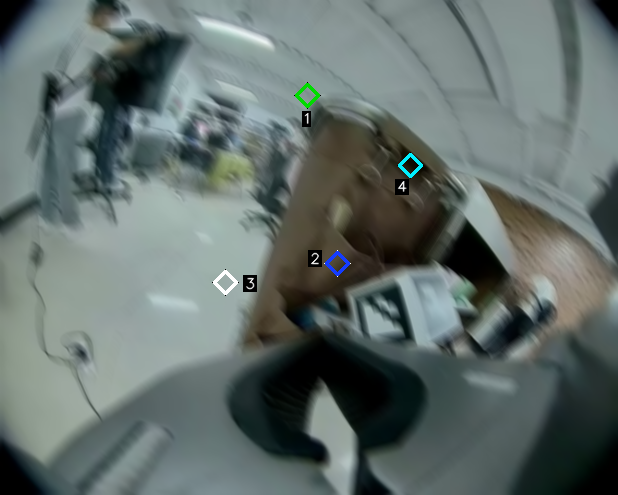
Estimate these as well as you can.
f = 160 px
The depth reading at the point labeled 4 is 21.2 centimetres.
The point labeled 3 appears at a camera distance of 109.0 centimetres.
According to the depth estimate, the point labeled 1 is 311.3 centimetres from the camera.
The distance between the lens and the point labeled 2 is 25.1 centimetres.
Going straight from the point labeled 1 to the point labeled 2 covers 469.6 centimetres.
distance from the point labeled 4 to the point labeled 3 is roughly 121.7 centimetres
